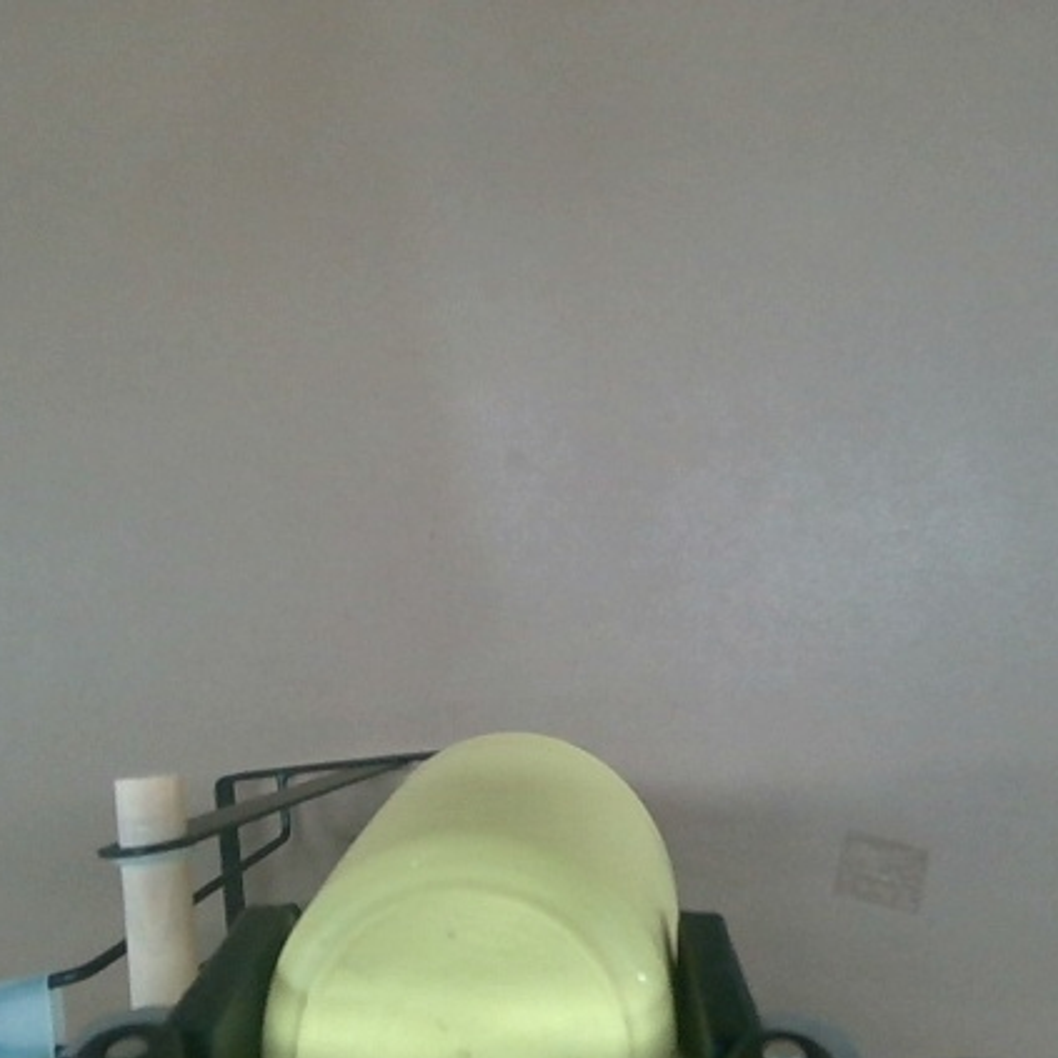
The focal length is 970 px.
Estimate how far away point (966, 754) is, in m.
0.343
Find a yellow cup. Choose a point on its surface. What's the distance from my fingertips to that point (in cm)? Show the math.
Where the fingertips would meet: pixel (490, 956), depth ≈ 16.4 cm
Yellow cup: pixel (473, 1019), depth ≈ 12.8 cm
Forward = object depth − fingertip depth = 12.8 − 16.4 = -3.6 cm
Right of the fingertips ≈ 0.0 cm
Down from the fingertips ≈ -0.5 cm
Distance = √(forward² + right² + down²) = √((-3.6)² + 0.0² + (-0.5)²) = 3.6 cm
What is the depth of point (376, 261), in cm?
38.4
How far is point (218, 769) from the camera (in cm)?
37.9
